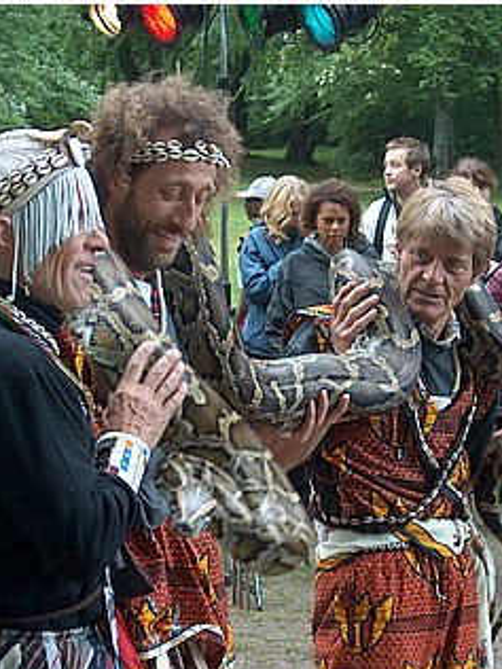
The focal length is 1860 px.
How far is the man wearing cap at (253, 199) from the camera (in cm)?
1315.6
